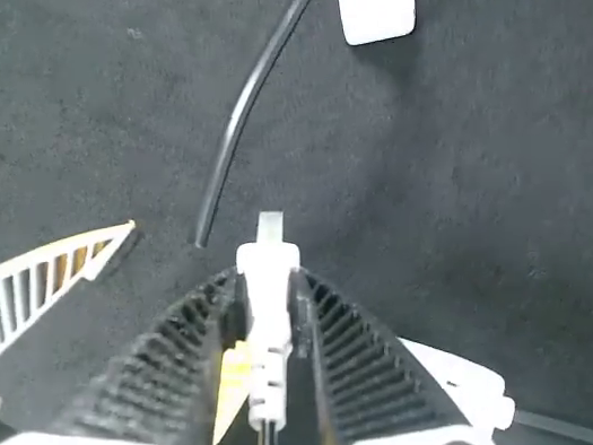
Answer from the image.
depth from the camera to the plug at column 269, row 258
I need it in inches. 5.1 in
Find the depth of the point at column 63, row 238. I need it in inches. 9.1 in
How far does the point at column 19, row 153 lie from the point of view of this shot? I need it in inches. 9.4 in
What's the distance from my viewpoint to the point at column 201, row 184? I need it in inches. 8.8 in
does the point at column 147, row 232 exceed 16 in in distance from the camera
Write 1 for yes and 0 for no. 0
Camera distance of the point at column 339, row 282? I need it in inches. 8.3 in
